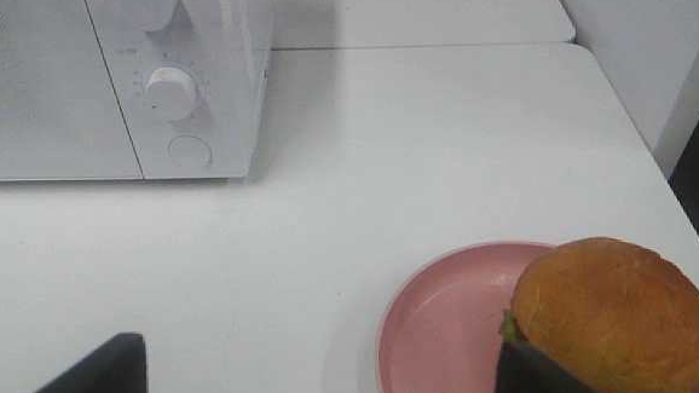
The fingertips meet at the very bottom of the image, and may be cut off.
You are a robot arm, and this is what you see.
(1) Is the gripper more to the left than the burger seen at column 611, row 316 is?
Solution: yes
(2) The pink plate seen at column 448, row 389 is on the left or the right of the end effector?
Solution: right
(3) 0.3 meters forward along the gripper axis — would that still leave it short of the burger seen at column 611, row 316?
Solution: no
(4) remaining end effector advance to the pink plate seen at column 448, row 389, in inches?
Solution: around 8.8 inches
